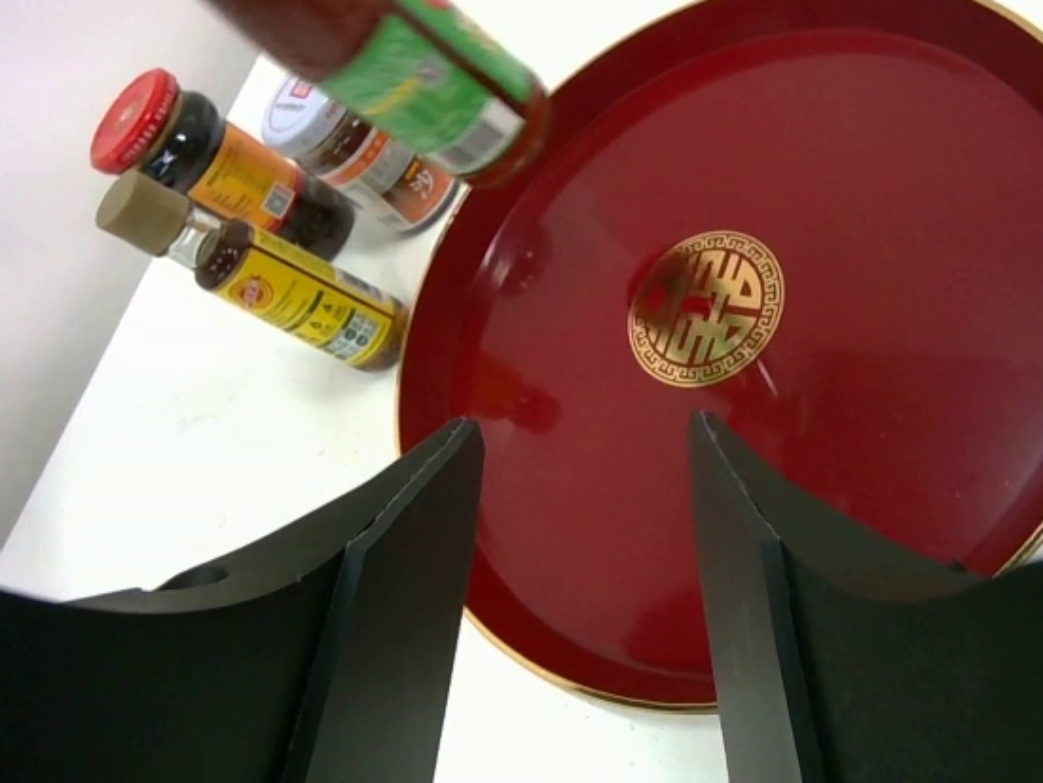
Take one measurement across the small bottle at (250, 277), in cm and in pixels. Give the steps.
Actual size: about 3.5 cm
Endpoints: (237, 304), (272, 237)
Size in the image = sqrt((272 - 237)^2 + (304 - 237)^2) = 76 px
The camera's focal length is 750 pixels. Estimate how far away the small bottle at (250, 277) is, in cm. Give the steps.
Distance = focal length * actual size / size in the image = 750 * 3.5 / 76 = 34.5 cm
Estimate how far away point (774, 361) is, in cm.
28.0
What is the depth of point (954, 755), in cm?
4.2
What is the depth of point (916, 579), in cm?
6.7
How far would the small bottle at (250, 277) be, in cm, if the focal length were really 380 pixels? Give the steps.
Distance = focal length * actual size / size in the image = 380 * 3.5 / 76 = 17.5 cm
